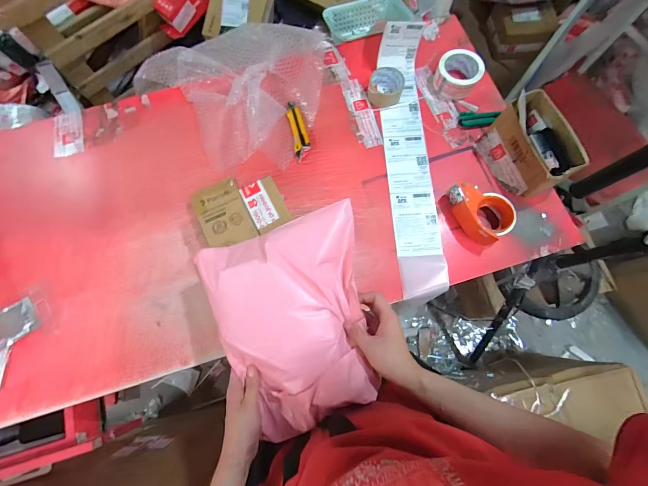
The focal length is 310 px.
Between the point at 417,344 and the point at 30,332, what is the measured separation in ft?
4.479

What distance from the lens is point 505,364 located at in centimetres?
127.9

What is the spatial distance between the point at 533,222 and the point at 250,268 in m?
0.629

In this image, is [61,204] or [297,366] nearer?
[297,366]

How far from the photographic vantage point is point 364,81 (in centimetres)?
84.8

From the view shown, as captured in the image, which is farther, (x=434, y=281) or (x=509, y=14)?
(x=509, y=14)

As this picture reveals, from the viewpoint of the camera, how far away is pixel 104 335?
64.6 cm

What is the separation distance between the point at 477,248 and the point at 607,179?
0.443 meters

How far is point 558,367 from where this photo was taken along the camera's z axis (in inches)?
55.77

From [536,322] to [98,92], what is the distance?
2368 millimetres

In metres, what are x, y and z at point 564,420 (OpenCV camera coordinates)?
(0.789, 0.583, 1.008)

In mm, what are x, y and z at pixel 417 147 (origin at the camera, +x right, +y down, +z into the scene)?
(231, -234, 754)

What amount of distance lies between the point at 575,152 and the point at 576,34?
1.410 metres

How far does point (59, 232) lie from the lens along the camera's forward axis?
27.87 inches

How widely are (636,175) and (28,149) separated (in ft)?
7.357

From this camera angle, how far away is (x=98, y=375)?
627 millimetres

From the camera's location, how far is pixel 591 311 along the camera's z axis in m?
1.458

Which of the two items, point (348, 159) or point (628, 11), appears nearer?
point (348, 159)

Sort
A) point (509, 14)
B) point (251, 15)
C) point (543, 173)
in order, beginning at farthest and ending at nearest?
point (509, 14), point (251, 15), point (543, 173)

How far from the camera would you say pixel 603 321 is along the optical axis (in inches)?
58.50

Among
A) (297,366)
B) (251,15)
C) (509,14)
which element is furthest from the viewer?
(509,14)

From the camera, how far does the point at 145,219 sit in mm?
715

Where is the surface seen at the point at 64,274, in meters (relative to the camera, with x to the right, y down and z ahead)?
(-0.574, 0.069, 0.681)
